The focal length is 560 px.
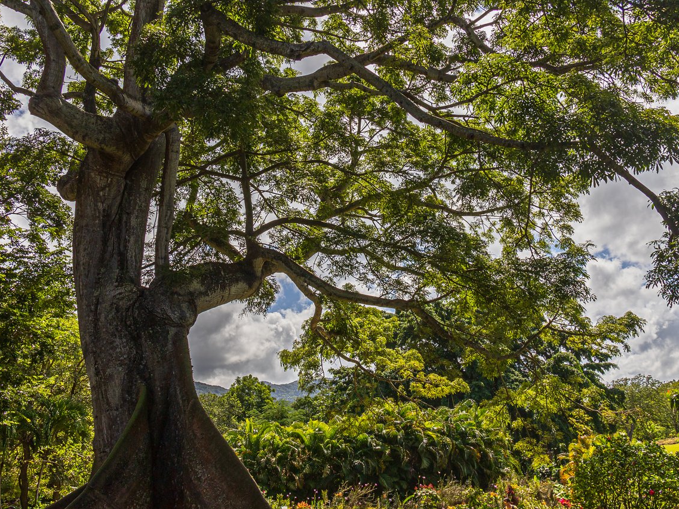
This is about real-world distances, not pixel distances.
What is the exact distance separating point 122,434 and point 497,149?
591cm

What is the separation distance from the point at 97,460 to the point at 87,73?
4.54m

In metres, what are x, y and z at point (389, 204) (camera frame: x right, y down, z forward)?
(0.85, -0.84, 9.53)

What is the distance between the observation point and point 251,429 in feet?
55.5

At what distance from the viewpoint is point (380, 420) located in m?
12.1

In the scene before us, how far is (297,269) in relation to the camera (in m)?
9.13

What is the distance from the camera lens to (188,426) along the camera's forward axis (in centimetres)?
640

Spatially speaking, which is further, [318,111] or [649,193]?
[318,111]

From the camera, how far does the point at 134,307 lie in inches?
286

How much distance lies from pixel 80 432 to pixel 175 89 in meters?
13.4

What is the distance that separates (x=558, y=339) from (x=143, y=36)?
7.80m

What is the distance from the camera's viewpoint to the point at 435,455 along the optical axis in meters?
17.4

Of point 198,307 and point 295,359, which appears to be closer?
point 198,307

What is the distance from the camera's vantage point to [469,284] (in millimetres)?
9072

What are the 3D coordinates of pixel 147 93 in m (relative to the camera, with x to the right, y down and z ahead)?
(-2.68, -2.25, 7.90)

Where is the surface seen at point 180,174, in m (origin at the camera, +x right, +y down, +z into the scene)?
(-3.02, -1.52, 10.68)

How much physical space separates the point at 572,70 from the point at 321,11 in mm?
3660

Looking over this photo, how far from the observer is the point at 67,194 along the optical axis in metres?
8.40

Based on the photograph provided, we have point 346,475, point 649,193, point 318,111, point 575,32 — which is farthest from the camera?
point 346,475

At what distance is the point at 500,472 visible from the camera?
60.7 feet

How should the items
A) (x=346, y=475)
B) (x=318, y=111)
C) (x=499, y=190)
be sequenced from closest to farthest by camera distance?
1. (x=499, y=190)
2. (x=318, y=111)
3. (x=346, y=475)

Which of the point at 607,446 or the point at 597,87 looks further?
the point at 607,446

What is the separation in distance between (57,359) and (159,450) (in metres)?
6.23
